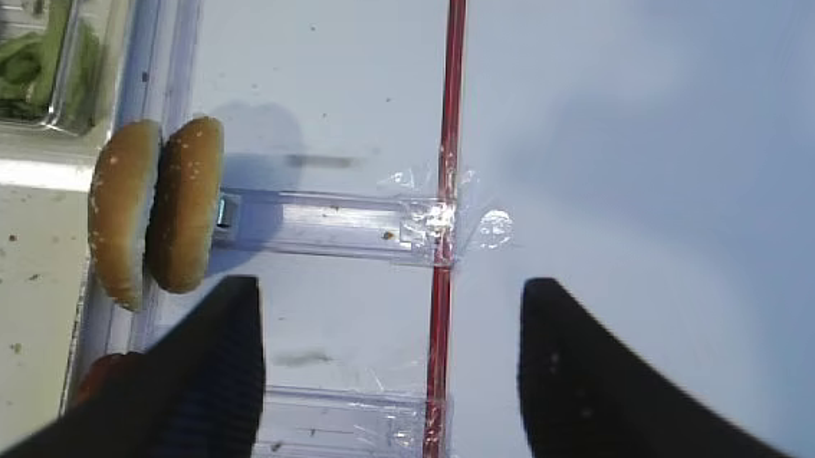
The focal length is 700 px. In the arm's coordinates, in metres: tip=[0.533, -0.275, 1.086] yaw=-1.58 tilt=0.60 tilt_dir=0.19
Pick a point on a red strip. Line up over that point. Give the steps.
Red strip: pixel (434, 431)
Spot straight below the gripper: (454, 301)
Gap right in the picture ~ -0.011 m
Gap up in the picture ~ -0.067 m
Picture right, in the arm's axes = (cos(yaw), sin(yaw)) = (cos(-1.58), sin(-1.58)) = (-0.009, -1.000)
Picture up, in the arm's axes = (-sin(yaw), cos(yaw)) = (1.000, -0.009)
Move = gap right * picture right + gap up * picture up = -0.011 * (-0.009, -1.000) + (-0.067) * (1.000, -0.009) = (-0.067, 0.012) m
New position = tip + move = (0.533, -0.275) + (-0.067, 0.012) = (0.466, -0.263) m
Length of the move = sqrt((-0.067)**2 + 0.012**2) = 0.068 m
Lined up before the move (within 0.02 m)? 0.068 >= 0.02, so no
